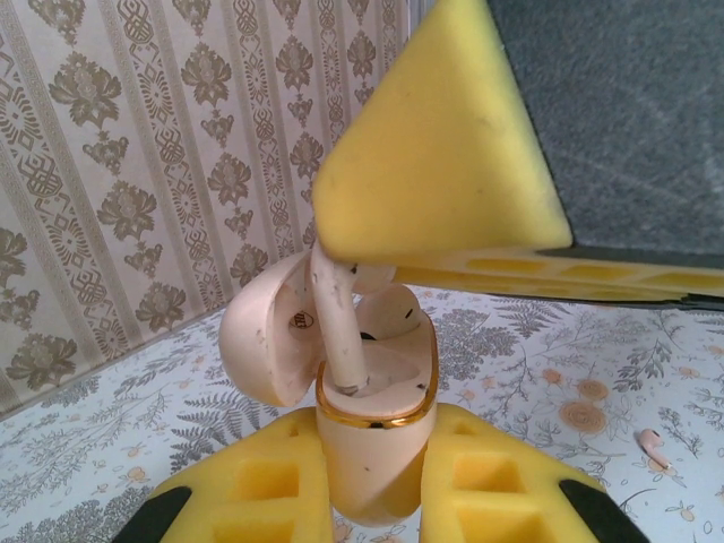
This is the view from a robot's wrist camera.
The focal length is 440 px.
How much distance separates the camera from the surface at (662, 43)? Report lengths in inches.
1.7 in

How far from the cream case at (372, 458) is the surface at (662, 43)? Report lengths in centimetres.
6.6 cm

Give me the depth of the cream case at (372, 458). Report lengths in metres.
0.071 m

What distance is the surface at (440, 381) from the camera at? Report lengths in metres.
0.458 m

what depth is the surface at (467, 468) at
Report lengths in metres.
0.069 m

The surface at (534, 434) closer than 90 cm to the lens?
yep

